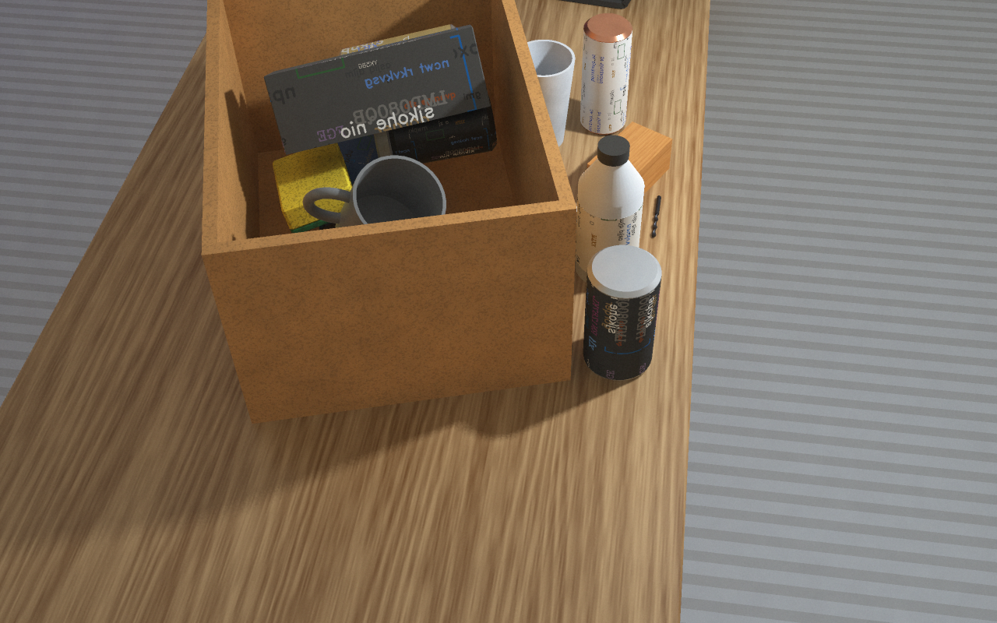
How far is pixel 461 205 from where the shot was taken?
49.65 inches

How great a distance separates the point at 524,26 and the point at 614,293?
60.3 centimetres

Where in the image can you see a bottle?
[607, 202]

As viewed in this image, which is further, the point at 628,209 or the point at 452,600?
the point at 628,209

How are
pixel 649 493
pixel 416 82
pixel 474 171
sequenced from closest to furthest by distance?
pixel 649 493
pixel 416 82
pixel 474 171

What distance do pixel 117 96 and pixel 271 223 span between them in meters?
1.63

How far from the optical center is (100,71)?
2.76 m

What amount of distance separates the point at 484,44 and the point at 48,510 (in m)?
0.65

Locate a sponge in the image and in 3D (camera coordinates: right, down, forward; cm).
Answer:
[308, 177], at (-18.6, -13.1, 113.3)

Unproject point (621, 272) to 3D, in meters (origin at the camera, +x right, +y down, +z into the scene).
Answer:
(0.109, -0.035, 1.022)

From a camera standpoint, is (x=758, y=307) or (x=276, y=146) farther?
(x=758, y=307)

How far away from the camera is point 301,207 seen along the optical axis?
1099mm

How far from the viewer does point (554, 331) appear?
41.03 inches

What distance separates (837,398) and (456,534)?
1242 millimetres

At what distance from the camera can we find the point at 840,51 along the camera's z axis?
274.6 cm

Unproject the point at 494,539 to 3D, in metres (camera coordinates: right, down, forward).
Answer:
(-0.004, 0.193, 0.983)

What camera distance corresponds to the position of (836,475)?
194.3 centimetres

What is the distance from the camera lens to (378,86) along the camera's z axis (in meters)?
1.08

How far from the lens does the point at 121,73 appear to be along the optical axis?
2.75 meters
